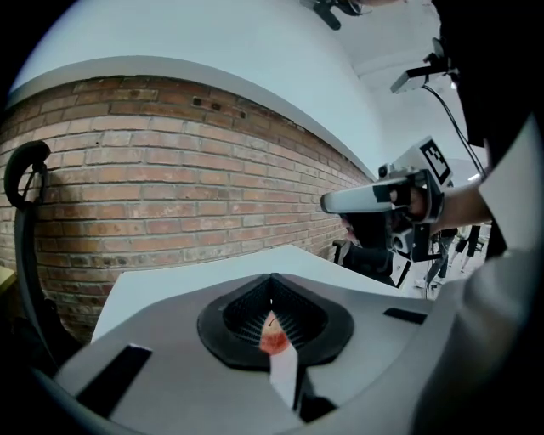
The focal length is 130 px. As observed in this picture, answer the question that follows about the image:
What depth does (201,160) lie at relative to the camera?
15.86 inches

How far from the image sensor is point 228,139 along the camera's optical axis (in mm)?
446

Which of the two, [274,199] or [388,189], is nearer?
[388,189]

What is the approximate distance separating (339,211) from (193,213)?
449 mm

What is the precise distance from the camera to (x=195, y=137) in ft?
1.230

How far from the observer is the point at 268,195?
1.964 feet

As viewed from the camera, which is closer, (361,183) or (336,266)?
(336,266)

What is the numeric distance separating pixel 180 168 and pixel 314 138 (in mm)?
780

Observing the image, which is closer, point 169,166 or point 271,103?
point 169,166

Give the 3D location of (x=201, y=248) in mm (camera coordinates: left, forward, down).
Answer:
(261, 445, 128)

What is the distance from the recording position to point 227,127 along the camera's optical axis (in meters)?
0.434

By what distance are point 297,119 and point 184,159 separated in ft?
1.796

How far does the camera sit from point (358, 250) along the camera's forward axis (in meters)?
1.090

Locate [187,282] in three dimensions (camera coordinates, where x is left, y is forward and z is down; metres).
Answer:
(0.257, 0.329, 0.209)

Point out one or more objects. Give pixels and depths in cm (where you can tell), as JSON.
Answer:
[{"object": "brick wall", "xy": [169, 170], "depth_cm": 34.5}, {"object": "apple", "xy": [274, 340]}]

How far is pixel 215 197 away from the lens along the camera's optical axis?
1.494 ft

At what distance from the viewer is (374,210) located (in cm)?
11.7

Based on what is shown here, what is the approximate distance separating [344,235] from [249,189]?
1.226m
